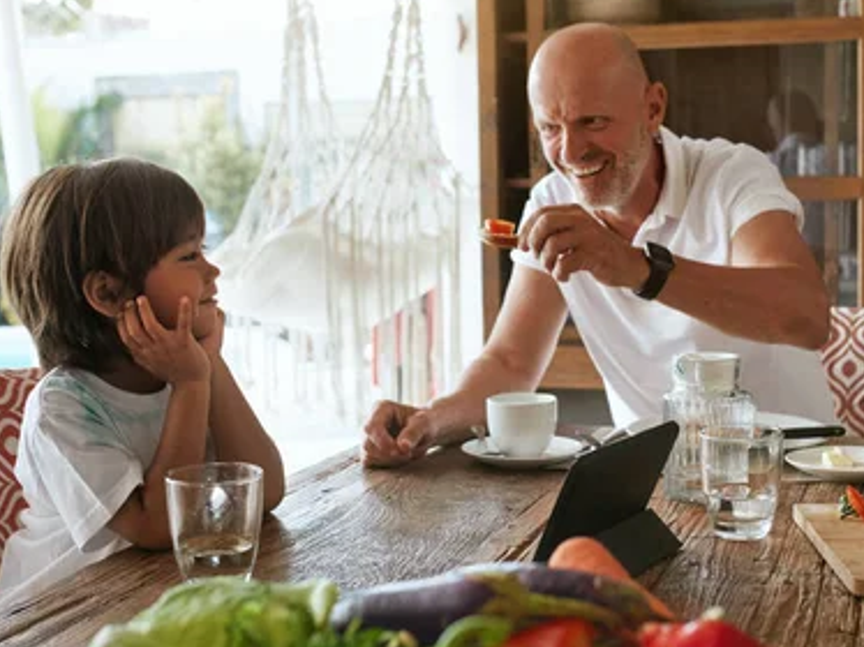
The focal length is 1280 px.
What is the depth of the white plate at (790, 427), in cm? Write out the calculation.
Opposite edges: (755, 422), (845, 437)
True size ≈ 13.4 cm
Apparent size = √((845 − 755)² + (437 − 422)²) = 91 px
Distance = focal length × true size / apparent size = 1280 × 13.4 / 91 = 188.5 cm
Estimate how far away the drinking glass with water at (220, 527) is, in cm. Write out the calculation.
Opposite edges: (214, 461), (214, 576)
True size ≈ 10.8 cm
Apparent size = 576 − 461 = 115 px
Distance = focal length × true size / apparent size = 1280 × 10.8 / 115 = 120.2 cm
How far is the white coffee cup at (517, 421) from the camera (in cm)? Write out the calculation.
Opposite edges: (486, 425), (557, 425)
True size ≈ 9.8 cm
Apparent size = 557 − 486 = 71 px
Distance = focal length × true size / apparent size = 1280 × 9.8 / 71 = 176.7 cm
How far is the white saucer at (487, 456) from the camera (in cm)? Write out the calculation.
Opposite edges: (461, 450), (586, 447)
True size ≈ 17.5 cm
Apparent size = √((586 − 461)² + (450 − 447)²) = 125 px
Distance = focal length × true size / apparent size = 1280 × 17.5 / 125 = 179.2 cm
